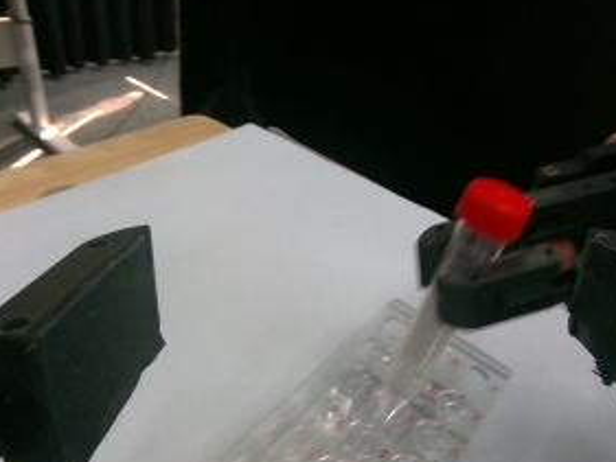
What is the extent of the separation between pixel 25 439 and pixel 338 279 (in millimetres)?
345

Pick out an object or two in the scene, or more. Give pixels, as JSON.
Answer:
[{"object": "clear plastic well rack", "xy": [382, 419]}]

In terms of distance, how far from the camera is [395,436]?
0.290 m

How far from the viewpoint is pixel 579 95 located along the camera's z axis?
2.734 feet

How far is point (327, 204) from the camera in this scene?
0.496m

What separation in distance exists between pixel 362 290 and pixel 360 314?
0.028 meters

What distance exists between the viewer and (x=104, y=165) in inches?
20.95

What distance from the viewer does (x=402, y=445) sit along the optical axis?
28.6 centimetres

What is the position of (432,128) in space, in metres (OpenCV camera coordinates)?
(0.284, -0.233, 1.073)

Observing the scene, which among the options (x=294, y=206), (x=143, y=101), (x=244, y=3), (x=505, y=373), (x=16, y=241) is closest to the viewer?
(x=505, y=373)

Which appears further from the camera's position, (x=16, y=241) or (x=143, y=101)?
(x=143, y=101)

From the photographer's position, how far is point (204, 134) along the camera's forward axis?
625mm

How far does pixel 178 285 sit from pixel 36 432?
1.026ft

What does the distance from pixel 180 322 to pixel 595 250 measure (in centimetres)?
30.4

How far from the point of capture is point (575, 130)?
85.6 centimetres

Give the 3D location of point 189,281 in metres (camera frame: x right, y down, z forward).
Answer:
(-0.093, 0.040, 0.378)

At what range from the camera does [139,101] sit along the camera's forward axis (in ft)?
6.691

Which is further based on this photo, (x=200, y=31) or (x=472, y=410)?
(x=200, y=31)
